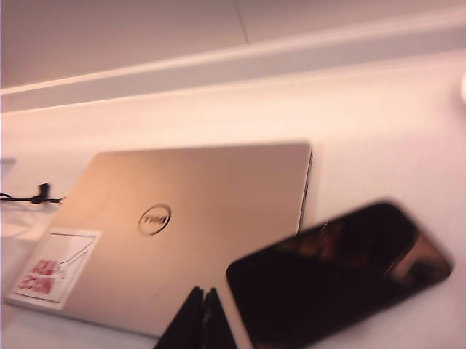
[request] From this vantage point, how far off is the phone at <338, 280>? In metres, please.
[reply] 0.26 m.
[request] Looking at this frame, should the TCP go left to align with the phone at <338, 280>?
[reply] No.
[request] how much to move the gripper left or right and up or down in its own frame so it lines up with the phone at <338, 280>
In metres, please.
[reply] Right: 0.09 m, down: 0.13 m.
